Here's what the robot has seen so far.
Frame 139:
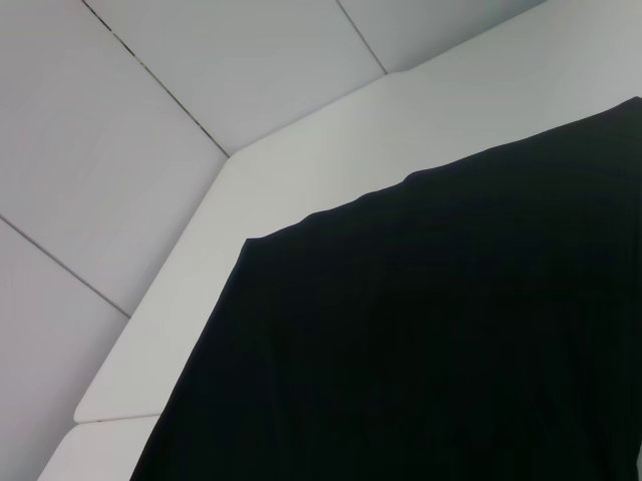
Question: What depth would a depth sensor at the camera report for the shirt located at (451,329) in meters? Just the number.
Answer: 0.493

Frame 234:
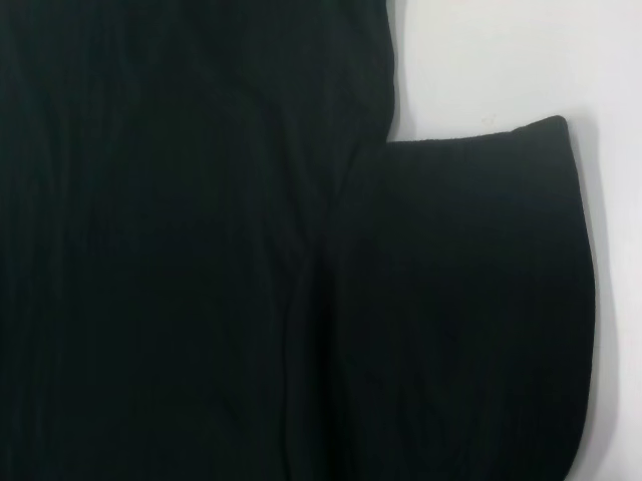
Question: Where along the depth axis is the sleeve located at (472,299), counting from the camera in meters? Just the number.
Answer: 0.228

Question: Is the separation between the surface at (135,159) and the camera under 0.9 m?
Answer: Yes

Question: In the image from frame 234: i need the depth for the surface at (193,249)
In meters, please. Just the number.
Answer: 0.321

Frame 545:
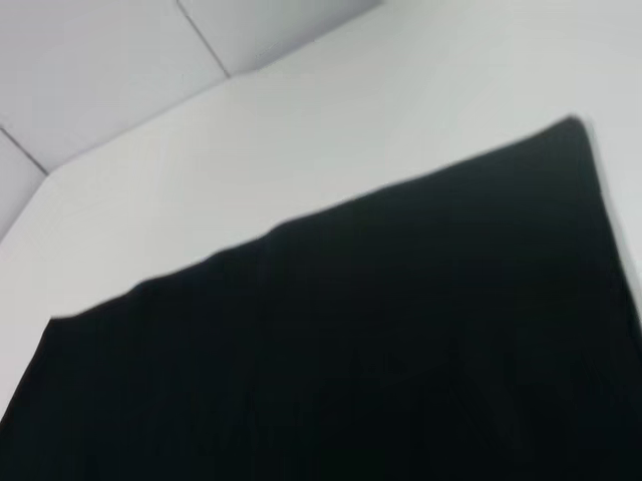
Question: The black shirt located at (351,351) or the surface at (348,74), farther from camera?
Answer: surface at (348,74)

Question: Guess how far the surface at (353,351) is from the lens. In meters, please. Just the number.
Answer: 0.378

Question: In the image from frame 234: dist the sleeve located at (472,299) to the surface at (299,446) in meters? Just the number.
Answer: 0.094

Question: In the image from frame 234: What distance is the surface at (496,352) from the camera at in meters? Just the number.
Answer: 0.218

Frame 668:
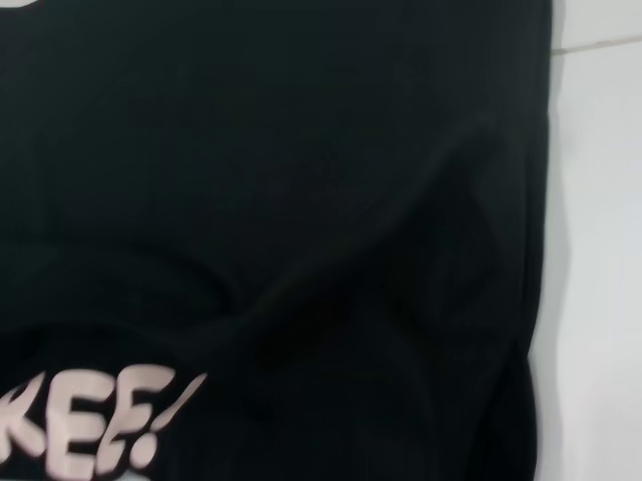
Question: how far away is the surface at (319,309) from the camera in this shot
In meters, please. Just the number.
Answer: 0.298

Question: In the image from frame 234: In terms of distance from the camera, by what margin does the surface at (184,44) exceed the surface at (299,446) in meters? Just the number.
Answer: 0.126

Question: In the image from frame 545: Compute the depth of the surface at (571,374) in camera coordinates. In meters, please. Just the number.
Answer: 0.293

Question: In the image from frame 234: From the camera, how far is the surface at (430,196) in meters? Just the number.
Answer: 0.250

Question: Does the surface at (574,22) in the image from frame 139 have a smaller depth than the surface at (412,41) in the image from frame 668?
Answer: No

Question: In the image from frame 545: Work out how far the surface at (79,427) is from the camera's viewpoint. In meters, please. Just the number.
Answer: 0.477

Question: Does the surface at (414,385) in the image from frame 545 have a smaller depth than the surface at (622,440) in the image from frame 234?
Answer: No

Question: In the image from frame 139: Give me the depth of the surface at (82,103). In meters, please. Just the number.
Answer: 0.999

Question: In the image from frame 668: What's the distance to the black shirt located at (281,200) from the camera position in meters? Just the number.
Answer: 0.339

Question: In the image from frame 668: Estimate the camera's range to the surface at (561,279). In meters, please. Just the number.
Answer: 0.259

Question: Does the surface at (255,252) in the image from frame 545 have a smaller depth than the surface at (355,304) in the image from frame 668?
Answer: No

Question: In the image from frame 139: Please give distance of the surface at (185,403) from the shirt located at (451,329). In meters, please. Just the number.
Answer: 0.338

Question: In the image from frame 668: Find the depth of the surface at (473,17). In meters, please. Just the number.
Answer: 0.340

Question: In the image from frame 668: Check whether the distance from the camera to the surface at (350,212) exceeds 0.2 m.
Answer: Yes

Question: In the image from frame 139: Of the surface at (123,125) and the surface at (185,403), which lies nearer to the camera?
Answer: surface at (185,403)

